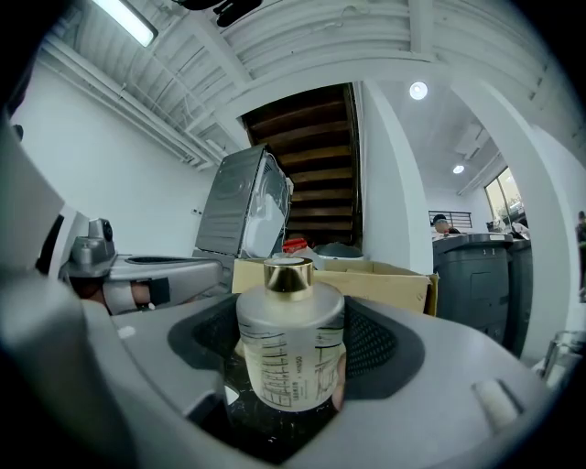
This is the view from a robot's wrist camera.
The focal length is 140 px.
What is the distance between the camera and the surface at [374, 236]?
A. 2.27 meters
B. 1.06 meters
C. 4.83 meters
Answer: B.
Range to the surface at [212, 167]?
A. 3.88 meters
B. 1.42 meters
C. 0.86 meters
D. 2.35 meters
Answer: D.
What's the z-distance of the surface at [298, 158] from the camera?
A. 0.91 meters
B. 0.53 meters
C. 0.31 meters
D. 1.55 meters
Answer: D.
